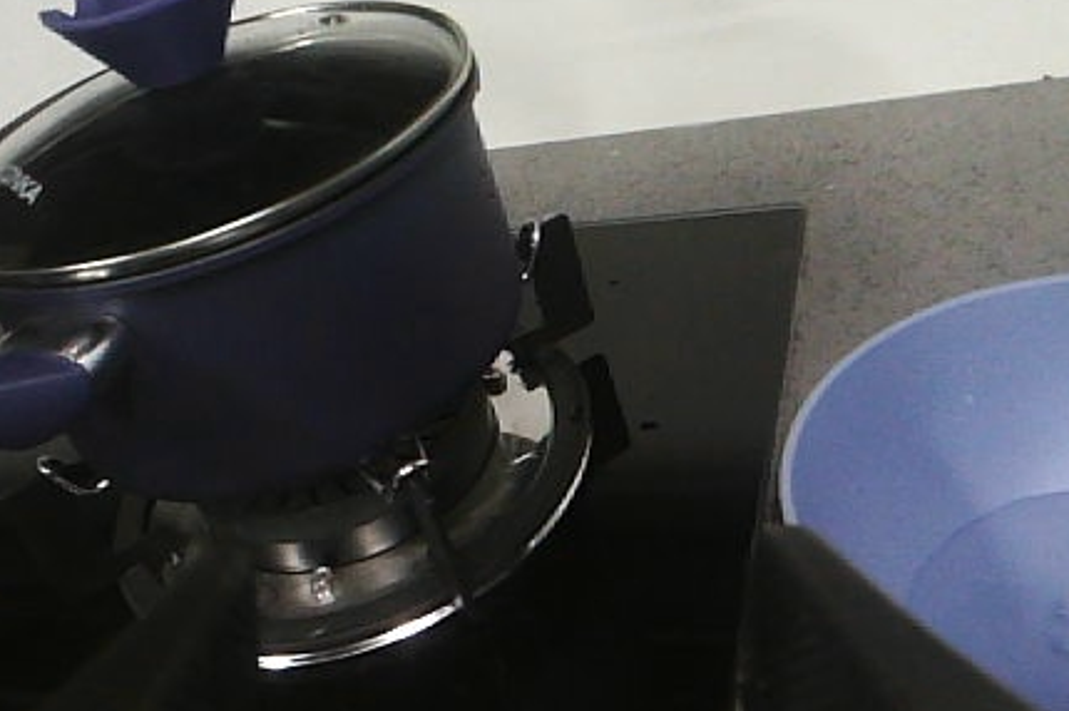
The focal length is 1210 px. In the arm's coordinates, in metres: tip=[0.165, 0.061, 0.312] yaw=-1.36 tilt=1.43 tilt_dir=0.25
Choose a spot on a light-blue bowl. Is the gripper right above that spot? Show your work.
Light-blue bowl: at (1055, 523)
Where the gripper would land: below the image
Gap right in the image ≈ 0.109 m
Gap up in the image ≈ 0.169 m
Image right, in the arm's axes = (cos(yaw), sin(yaw)) = (cos(-1.36), sin(-1.36)) = (0.209, -0.978)
Image up, in the arm's axes = (-sin(yaw), cos(yaw)) = (0.978, 0.209)
Move = gap right · image right + gap up · image up = 0.109 · (0.209, -0.978) + 0.169 · (0.978, 0.209) = (0.188, -0.071) m
Goal = tip + move = (0.165, 0.061) + (0.188, -0.071) = (0.353, -0.010) m
Distance to move = √(0.188² + (-0.071)²) = 0.201 m
Lined up (within 0.02 m)? 0.201 ≥ 0.02, so no
